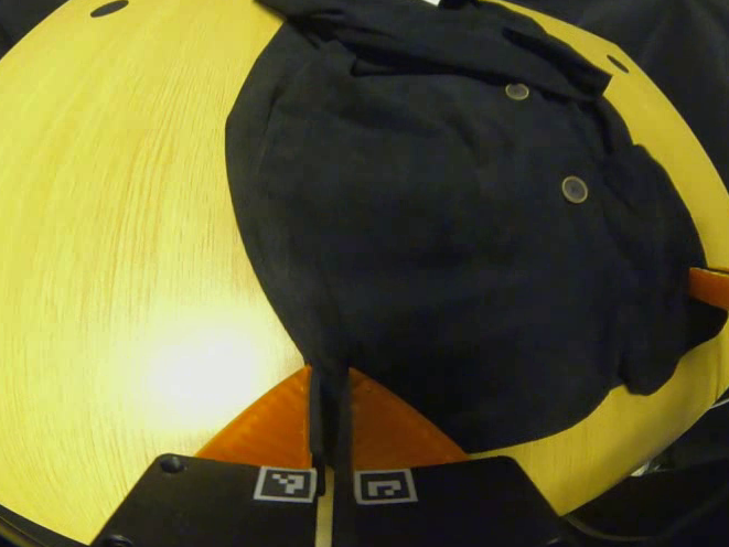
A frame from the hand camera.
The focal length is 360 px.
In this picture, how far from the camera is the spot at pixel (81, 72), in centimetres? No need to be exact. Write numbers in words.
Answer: eighteen centimetres
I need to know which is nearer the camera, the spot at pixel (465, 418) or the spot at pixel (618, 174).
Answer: the spot at pixel (465, 418)
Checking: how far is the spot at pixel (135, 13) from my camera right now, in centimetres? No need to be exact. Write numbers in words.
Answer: twenty-two centimetres
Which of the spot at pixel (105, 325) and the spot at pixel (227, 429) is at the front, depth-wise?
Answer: the spot at pixel (227, 429)
